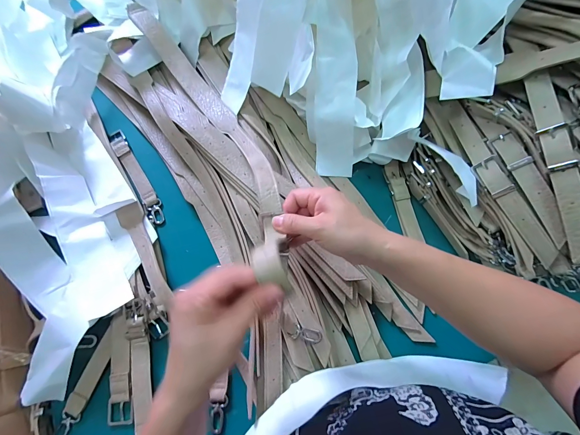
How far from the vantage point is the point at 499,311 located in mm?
262

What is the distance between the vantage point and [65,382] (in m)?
0.369

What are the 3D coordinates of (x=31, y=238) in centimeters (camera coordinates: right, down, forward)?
(-38.1, 3.1, 41.9)

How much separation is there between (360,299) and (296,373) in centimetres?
12.9

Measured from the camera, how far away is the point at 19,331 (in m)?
0.406

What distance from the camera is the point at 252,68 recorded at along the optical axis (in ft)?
1.465

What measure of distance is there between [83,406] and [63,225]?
0.250m

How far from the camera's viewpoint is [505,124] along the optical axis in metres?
0.381

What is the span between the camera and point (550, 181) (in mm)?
342

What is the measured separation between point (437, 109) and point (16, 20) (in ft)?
2.857

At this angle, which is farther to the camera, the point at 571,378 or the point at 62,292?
the point at 62,292

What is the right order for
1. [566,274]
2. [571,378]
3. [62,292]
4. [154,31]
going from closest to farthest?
[571,378] < [566,274] < [62,292] < [154,31]

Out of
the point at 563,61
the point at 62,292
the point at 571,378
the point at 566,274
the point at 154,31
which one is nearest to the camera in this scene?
the point at 571,378

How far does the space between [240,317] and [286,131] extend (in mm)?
352

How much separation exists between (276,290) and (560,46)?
42.4cm

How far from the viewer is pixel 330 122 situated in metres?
0.428

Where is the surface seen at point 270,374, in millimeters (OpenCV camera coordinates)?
(-25, 202, 365)

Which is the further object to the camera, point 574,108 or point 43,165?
point 43,165

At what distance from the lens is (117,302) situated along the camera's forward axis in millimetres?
392

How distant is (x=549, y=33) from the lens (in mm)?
341

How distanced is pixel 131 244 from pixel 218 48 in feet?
1.307

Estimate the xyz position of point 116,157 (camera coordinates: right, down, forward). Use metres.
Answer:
(-0.307, -0.106, 0.503)

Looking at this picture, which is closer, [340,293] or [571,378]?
[571,378]
